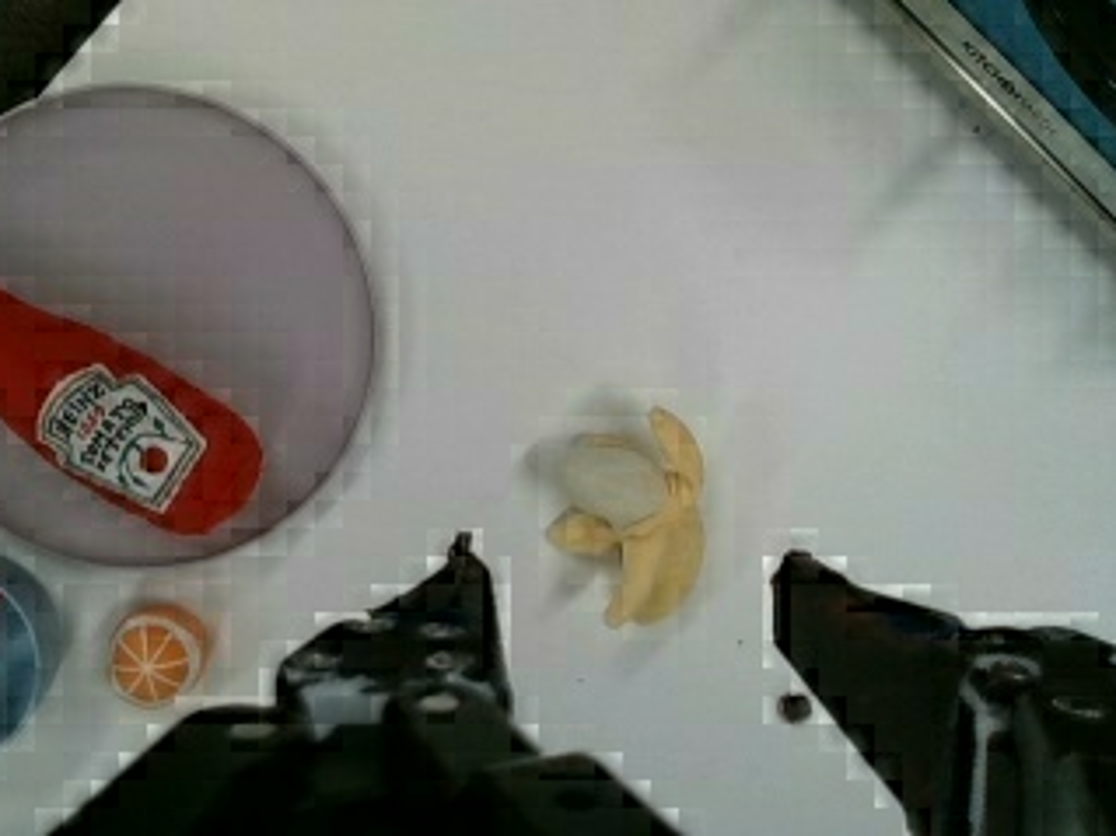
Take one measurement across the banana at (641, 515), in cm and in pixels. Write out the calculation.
True size ≈ 7.4 cm
Edge pixels: (557, 519), (697, 513)
Apparent size = √((697 - 557)² + (519 - 513)²) = 140 px
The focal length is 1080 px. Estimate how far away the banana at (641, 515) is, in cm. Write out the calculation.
Depth = focal length · true size / apparent size = 1080 · 7.4 / 140 = 57.1 cm
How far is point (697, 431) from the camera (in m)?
0.590
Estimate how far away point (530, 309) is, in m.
0.588
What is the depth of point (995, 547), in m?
0.593
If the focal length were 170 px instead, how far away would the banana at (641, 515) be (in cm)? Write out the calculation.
Depth = focal length · true size / apparent size = 170 · 7.4 / 140 = 9.0 cm
